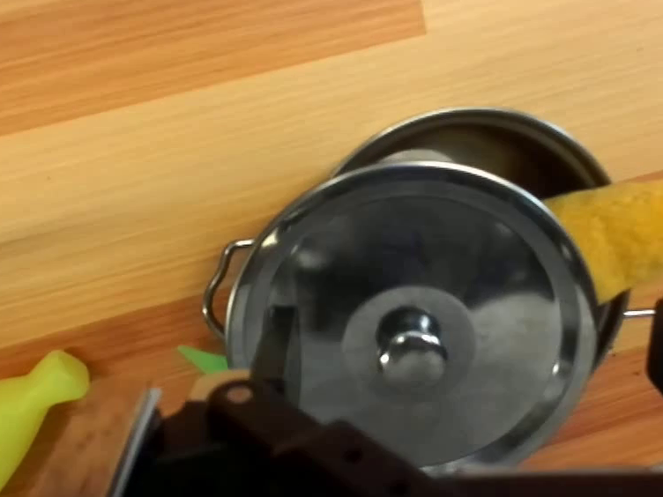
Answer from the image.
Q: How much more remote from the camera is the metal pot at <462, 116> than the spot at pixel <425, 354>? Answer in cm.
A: 3.4 cm
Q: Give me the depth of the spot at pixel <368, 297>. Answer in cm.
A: 16.7 cm
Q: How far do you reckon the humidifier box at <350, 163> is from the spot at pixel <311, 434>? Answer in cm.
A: Not in this picture
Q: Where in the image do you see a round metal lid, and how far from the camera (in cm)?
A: <413, 255>, 16.3 cm
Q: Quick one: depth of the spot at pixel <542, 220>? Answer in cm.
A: 15.8 cm
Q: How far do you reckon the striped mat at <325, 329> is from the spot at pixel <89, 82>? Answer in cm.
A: No striped mat visible
